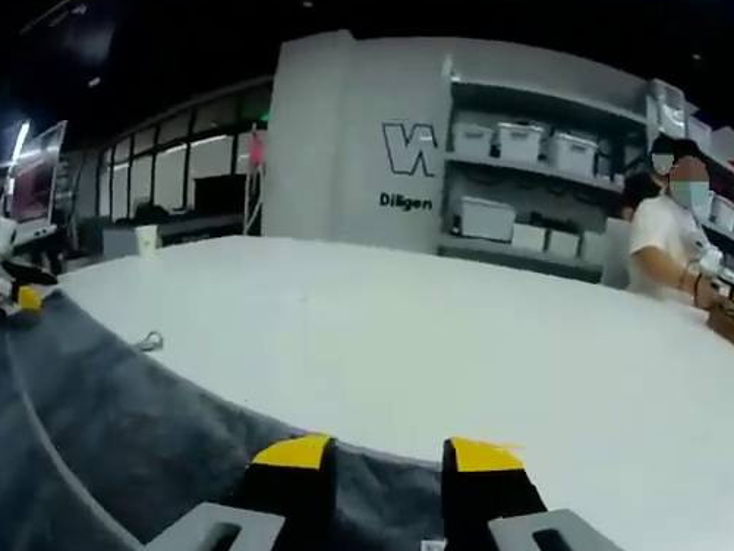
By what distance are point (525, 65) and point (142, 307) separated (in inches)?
117.97

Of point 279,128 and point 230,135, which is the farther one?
point 230,135

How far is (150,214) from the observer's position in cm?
233.1

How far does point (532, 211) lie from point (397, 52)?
188.5cm

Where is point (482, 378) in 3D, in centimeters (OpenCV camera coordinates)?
(10.9, 9.7, 26.7)

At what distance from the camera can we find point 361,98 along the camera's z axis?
250.6 cm

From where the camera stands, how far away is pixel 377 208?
268.4 centimetres

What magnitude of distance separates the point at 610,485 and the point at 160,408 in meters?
0.33

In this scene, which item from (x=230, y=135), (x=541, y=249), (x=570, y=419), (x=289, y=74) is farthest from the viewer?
(x=230, y=135)

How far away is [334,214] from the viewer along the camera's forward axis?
9.023 feet

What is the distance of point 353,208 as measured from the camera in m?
2.74

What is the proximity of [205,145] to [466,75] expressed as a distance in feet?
11.49

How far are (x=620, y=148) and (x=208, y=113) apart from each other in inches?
194.45

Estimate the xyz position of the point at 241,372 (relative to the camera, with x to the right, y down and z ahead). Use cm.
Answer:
(-11.4, 8.6, 25.3)

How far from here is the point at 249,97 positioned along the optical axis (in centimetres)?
336.3

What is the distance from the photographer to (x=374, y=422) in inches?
8.04

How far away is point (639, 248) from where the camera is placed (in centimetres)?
72.7

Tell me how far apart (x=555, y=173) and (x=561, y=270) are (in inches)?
34.35

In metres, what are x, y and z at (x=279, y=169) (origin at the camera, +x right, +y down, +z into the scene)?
(-0.818, -0.996, 2.698)

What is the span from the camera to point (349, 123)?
8.478 ft

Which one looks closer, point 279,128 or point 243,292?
point 243,292

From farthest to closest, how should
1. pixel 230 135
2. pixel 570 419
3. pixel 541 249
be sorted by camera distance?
pixel 230 135 → pixel 541 249 → pixel 570 419

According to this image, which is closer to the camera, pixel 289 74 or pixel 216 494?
pixel 216 494
